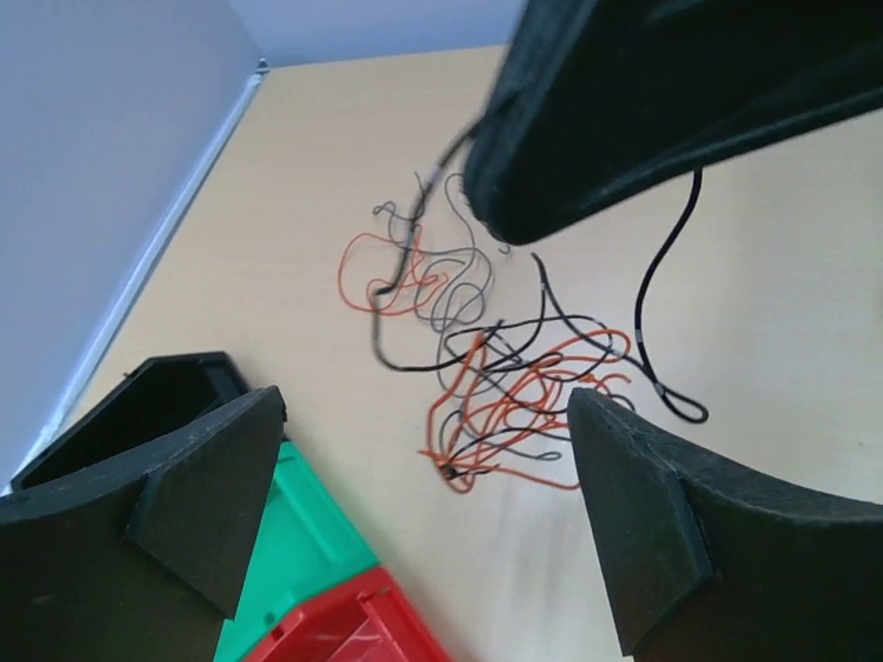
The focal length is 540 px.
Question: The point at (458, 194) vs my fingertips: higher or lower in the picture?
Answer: higher

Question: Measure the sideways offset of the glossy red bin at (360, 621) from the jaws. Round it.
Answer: left: 5 cm

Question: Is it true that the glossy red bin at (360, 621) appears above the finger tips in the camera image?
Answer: no

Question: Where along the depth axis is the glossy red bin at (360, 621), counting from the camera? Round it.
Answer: about 35 cm

